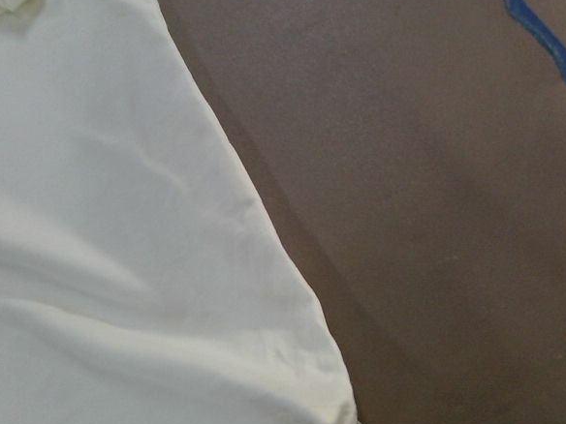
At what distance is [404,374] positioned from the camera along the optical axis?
18.0 cm

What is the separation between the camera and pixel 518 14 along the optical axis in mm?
209

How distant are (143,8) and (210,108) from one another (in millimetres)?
81

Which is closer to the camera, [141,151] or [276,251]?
[276,251]

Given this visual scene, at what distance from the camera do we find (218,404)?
190 mm

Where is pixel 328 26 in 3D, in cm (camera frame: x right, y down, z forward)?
(2.3, -9.5, 23.1)

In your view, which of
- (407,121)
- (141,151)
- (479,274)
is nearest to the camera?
(479,274)

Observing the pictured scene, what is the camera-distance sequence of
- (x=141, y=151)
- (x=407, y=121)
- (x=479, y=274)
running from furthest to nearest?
(x=141, y=151)
(x=407, y=121)
(x=479, y=274)

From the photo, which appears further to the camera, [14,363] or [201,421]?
[14,363]

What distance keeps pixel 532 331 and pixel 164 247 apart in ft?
0.537

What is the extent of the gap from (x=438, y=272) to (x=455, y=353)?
33mm

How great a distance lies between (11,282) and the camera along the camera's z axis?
0.228m

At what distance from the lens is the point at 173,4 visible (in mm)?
258

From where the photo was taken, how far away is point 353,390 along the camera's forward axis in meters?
0.183

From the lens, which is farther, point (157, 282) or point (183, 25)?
point (183, 25)

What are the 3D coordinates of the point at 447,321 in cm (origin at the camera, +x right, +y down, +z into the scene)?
(6.7, 4.5, 18.2)

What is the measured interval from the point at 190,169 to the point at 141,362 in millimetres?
93

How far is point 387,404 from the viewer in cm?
17.9

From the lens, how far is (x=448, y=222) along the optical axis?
7.56 inches

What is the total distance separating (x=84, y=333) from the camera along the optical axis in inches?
8.39

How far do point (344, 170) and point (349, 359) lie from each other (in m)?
0.084

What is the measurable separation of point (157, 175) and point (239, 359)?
0.100 metres

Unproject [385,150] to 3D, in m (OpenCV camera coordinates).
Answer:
(0.047, -0.029, 0.207)
